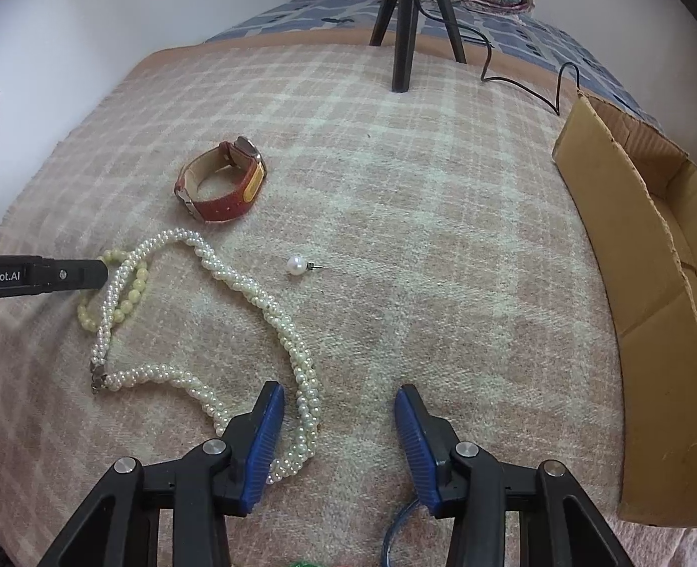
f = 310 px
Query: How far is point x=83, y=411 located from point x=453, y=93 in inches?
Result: approximately 15 inches
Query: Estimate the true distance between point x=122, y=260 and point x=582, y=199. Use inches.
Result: approximately 12 inches
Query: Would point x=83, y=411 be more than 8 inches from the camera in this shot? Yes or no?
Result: no
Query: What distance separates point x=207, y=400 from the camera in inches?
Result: approximately 5 inches
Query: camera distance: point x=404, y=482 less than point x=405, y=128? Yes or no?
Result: yes
